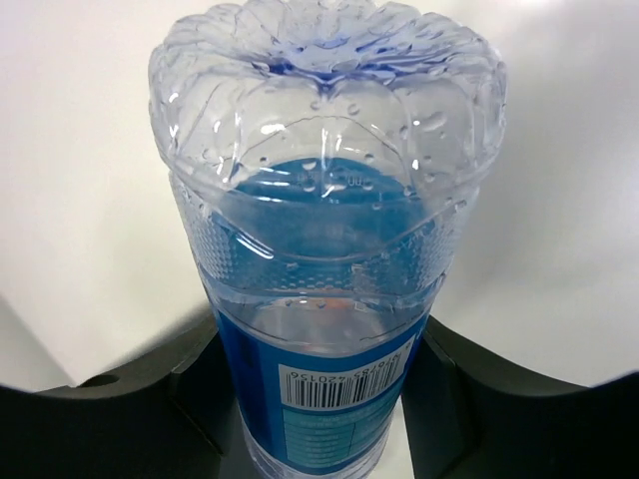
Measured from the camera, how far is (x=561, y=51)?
17.0 cm

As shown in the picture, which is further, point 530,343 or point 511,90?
point 530,343

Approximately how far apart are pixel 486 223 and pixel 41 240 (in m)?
0.45

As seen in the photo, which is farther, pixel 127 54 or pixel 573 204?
pixel 127 54

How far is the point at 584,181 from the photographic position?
18.7 centimetres

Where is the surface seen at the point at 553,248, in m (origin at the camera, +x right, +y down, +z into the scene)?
(0.121, 0.002, 0.208)

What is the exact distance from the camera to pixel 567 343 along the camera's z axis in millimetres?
226

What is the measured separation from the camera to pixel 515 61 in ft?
0.59

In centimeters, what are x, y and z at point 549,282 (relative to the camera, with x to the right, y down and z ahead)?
(12.4, 2.1, 21.6)

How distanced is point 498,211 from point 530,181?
23mm

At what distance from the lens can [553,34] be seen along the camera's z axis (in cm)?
16.9

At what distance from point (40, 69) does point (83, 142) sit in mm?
68

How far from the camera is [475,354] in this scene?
87 mm

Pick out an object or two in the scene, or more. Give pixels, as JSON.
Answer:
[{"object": "held bottle", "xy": [329, 249]}]

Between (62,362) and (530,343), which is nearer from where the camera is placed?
(530,343)

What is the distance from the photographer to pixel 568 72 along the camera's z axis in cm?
17.2

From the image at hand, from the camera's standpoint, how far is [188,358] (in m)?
0.09

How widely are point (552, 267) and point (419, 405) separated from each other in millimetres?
153
